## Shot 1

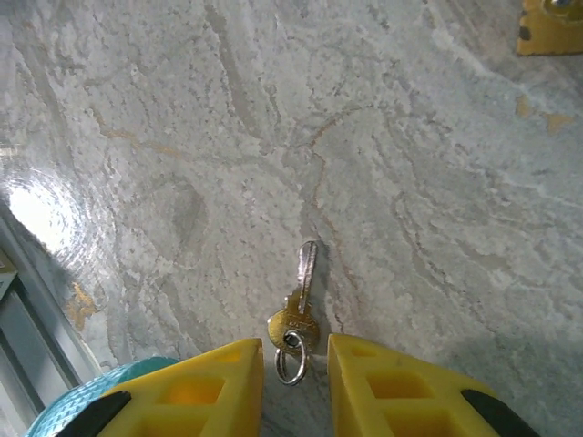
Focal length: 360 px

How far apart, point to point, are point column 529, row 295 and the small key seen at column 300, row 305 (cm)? 5.9 cm
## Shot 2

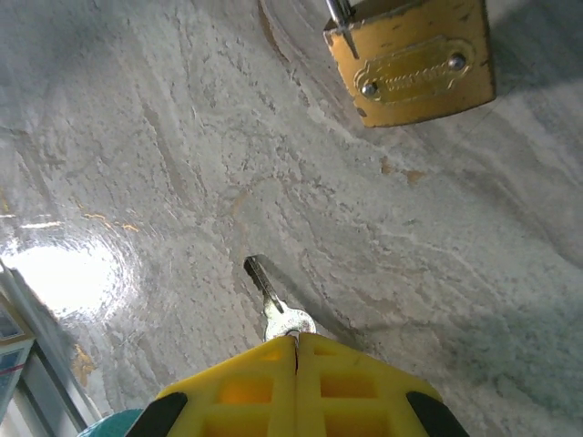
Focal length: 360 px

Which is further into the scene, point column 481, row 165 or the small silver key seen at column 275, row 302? the small silver key seen at column 275, row 302
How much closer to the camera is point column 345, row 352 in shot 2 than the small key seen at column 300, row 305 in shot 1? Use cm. 2.5 cm
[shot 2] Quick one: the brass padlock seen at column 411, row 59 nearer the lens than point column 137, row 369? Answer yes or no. yes
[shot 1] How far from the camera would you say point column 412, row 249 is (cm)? 9.4 cm
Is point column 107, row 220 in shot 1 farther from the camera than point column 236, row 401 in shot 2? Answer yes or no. yes
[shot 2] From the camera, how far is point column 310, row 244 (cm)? 10.5 cm
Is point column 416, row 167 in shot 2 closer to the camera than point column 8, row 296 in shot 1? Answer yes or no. yes
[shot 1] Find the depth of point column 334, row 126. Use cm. 10.0 cm
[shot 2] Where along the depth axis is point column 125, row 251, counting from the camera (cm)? 14.7 cm
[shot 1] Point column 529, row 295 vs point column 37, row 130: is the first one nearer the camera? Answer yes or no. yes
